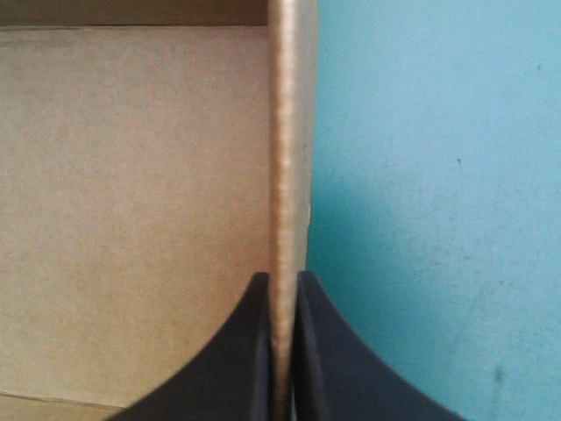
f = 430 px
Question: From where this photo was taken, how far away is the spot at [106, 231]?
Answer: About 19.1 cm

Question: What distance separates the spot at [106, 171] from the camera?
Answer: About 18.6 cm

Question: quick q: the spot at [416, 132] under 20 cm from the cam?
Answer: No

Question: From the viewpoint of this shot, is the spot at [300, 300] under 20 cm away?
Answer: Yes

Question: Say which is more distant from the camera: the spot at [559, 33] or the spot at [106, 223].
Answer: The spot at [559, 33]

Question: Now find how far the spot at [106, 223] is from the spot at [343, 192].
Answer: About 19.4 cm

Question: Say the depth of the spot at [343, 192].
Answer: About 33.7 cm

